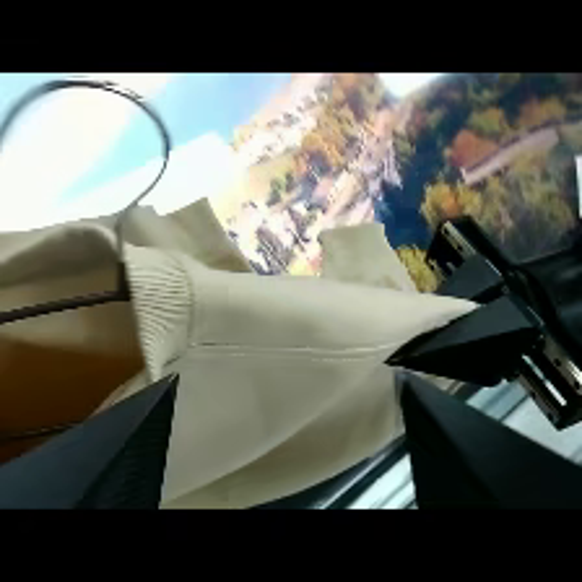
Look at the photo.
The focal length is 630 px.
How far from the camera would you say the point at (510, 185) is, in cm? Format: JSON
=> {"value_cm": 75.1}
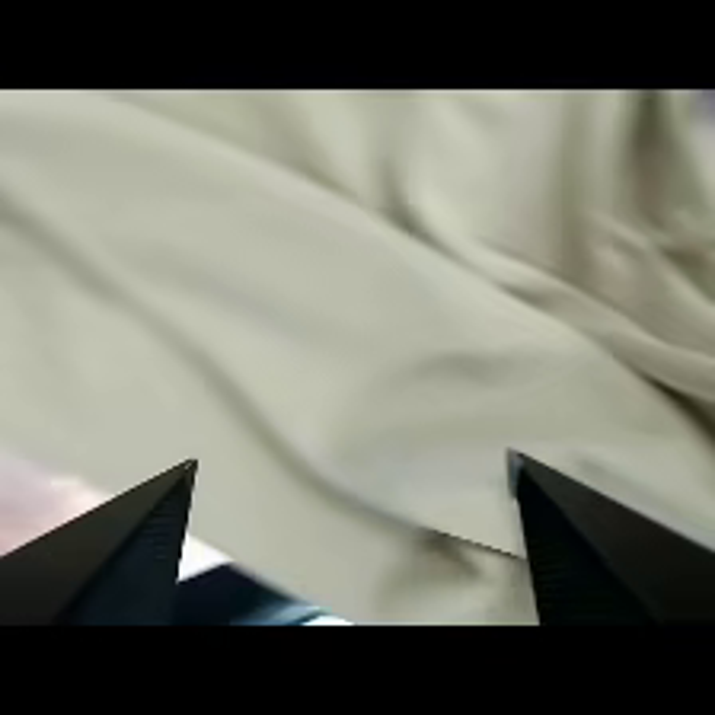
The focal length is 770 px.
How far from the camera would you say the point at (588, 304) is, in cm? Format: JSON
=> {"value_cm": 46.8}
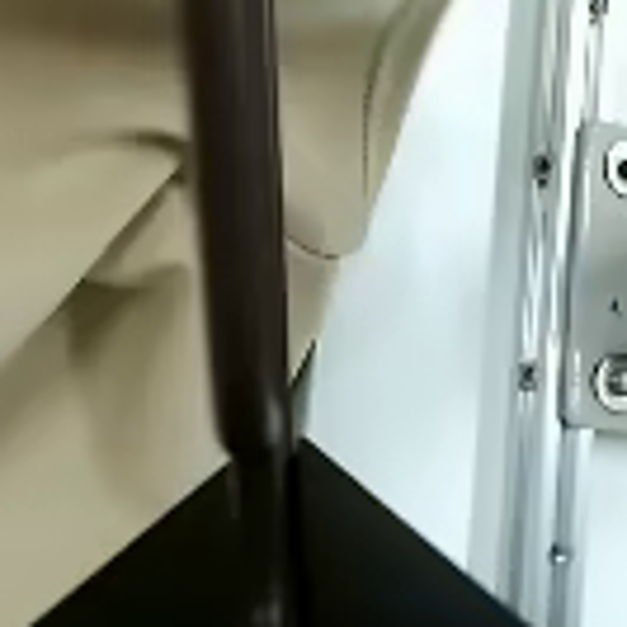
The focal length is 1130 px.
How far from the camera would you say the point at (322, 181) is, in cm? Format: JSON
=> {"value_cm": 31.9}
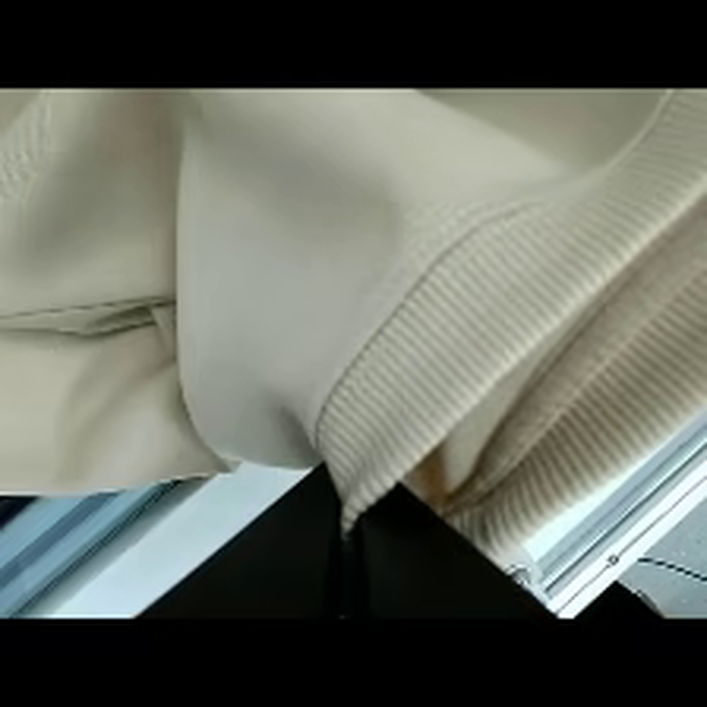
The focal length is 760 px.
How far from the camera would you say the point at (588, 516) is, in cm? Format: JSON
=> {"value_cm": 45.6}
